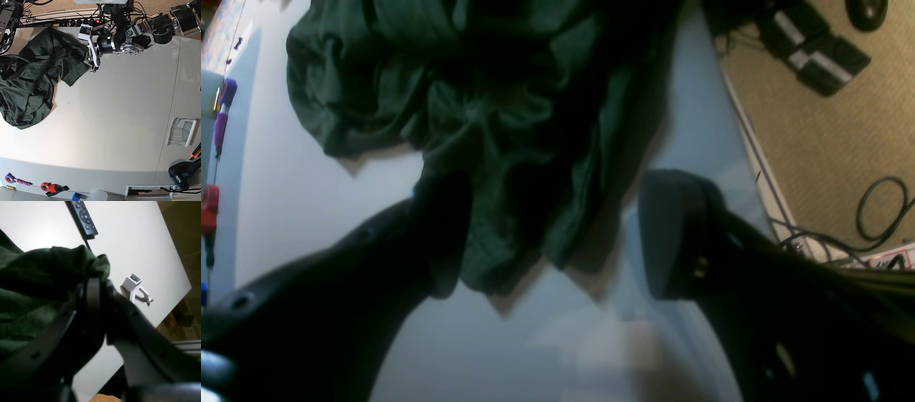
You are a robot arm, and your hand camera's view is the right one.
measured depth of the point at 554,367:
14.9 cm
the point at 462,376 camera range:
17.6 cm
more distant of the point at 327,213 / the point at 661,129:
the point at 327,213
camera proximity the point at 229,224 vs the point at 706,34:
the point at 706,34
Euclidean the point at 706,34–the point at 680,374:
14.9 cm
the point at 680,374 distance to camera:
12.3 cm
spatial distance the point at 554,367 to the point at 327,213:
26.5 cm
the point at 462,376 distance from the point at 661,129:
17.4 cm
